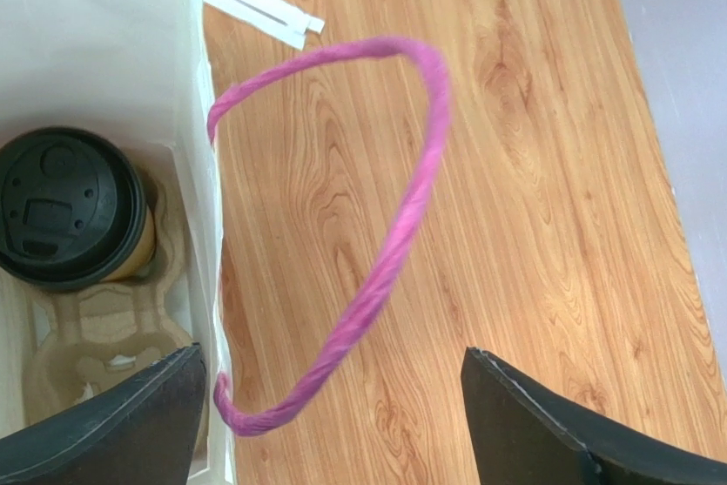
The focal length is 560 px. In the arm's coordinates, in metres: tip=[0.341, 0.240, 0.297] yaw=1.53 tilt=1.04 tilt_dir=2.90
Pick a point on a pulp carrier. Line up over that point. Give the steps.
Pulp carrier: pixel (111, 338)
Where the gripper would land: (218, 365)
Offset right in the picture ~ -0.071 m
Offset up in the picture ~ 0.017 m
Picture right, in the arm's axes = (cos(yaw), sin(yaw)) = (cos(1.53), sin(1.53)) = (0.041, 0.999)
Picture up, in the arm's axes = (-sin(yaw), cos(yaw)) = (-0.999, 0.041)
Move = offset right * picture right + offset up * picture up = -0.071 * (0.041, 0.999) + 0.017 * (-0.999, 0.041) = (-0.020, -0.070) m
Target = tip + move = (0.341, 0.240) + (-0.020, -0.070) = (0.321, 0.170) m
Distance to move = sqrt((-0.020)**2 + (-0.070)**2) = 0.073 m
Lined up to begin with (within 0.02 m)? 0.073 >= 0.02, so no
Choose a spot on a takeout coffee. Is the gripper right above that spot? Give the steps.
Takeout coffee: pixel (60, 210)
Where the gripper would land: (218, 365)
Offset right in the picture ~ -0.094 m
Offset up in the picture ~ 0.081 m
Picture right, in the arm's axes = (cos(yaw), sin(yaw)) = (cos(1.53), sin(1.53)) = (0.041, 0.999)
Picture up, in the arm's axes = (-sin(yaw), cos(yaw)) = (-0.999, 0.041)
Move = offset right * picture right + offset up * picture up = -0.094 * (0.041, 0.999) + 0.081 * (-0.999, 0.041) = (-0.085, -0.091) m
Target = tip + move = (0.341, 0.240) + (-0.085, -0.091) = (0.256, 0.149) m
Distance to move = sqrt((-0.085)**2 + (-0.091)**2) = 0.125 m
Lined up (within 0.02 m)? 0.125 >= 0.02, so no
